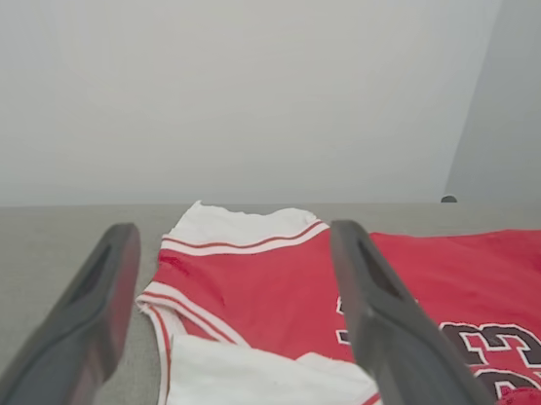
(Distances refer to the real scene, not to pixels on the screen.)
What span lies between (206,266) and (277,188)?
402mm

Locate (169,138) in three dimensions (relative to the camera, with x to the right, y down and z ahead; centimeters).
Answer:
(-15.3, -9.6, 71.0)

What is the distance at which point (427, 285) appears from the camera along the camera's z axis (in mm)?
426

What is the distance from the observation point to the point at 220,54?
26.08 inches

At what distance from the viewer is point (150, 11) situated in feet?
2.005

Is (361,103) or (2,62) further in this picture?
(361,103)

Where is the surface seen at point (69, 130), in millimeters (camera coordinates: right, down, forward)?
(-291, -103, 669)

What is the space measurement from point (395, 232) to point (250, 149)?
29.8cm

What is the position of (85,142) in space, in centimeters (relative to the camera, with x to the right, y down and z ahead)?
(-27.2, -8.7, 68.2)

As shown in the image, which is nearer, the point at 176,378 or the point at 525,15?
the point at 176,378

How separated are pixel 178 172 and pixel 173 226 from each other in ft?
0.915

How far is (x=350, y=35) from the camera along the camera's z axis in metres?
0.692

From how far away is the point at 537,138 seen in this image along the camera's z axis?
86.9 centimetres

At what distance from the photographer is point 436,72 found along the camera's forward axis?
75.1 cm

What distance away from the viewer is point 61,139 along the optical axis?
673 millimetres

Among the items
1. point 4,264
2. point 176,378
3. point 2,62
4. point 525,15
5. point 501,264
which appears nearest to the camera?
point 176,378

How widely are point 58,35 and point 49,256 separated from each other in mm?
348

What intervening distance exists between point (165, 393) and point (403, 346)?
9.80 inches

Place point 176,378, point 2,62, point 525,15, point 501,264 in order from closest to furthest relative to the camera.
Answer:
point 176,378, point 501,264, point 2,62, point 525,15

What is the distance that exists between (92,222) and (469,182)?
0.672 m

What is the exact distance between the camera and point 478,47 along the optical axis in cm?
74.3

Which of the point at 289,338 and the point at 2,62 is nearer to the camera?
the point at 289,338

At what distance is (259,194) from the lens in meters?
0.788
